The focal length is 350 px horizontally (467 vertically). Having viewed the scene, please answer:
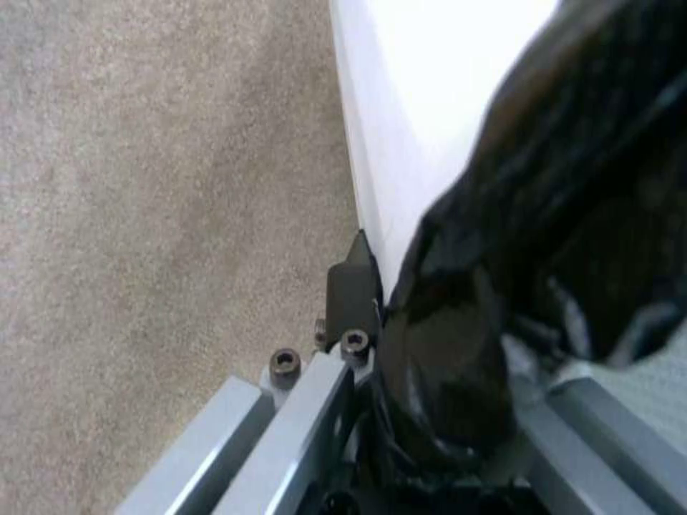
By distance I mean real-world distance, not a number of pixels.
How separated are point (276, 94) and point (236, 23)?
5.5 centimetres

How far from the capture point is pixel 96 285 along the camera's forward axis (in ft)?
0.804

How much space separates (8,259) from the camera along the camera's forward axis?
0.750 ft

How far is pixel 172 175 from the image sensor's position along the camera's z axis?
268 millimetres

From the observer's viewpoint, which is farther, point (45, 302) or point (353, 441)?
point (45, 302)

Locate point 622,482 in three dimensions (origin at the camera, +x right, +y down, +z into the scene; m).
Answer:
(0.055, 0.033, 0.068)

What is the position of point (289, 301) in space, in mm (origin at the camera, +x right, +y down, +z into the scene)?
(-45, 28, 295)

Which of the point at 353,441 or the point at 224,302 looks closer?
the point at 353,441

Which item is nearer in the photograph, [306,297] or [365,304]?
[365,304]

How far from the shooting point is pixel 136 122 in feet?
0.857

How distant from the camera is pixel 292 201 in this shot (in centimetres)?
30.2

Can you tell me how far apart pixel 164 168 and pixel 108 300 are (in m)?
0.083

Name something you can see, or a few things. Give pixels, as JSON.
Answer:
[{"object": "black bag", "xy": [516, 272]}]

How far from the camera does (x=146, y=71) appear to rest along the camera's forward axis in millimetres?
266

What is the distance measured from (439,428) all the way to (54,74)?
31.0cm

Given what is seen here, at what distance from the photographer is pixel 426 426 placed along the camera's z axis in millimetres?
73

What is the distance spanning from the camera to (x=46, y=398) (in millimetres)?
231

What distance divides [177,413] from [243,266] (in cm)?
9.5
